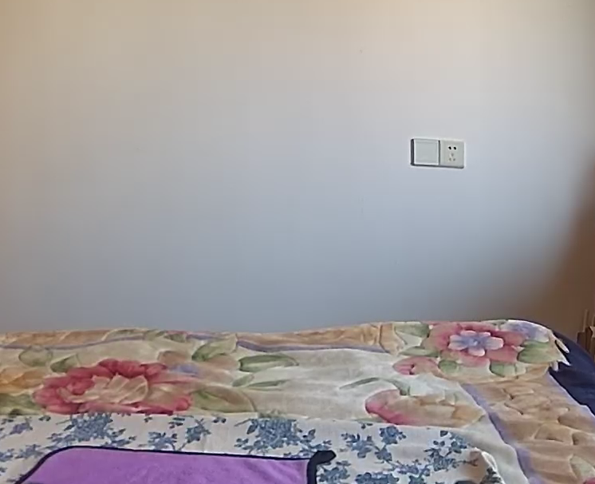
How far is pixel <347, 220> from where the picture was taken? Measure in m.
1.795 m or so.
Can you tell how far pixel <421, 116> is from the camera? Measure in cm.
Roughly 176.4 cm from the viewpoint.
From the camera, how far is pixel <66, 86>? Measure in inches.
I'd say 69.8 in.
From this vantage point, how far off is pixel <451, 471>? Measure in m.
Around 0.540 m.
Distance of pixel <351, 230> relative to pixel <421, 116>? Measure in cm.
Around 41.7 cm.
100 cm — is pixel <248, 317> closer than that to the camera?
No
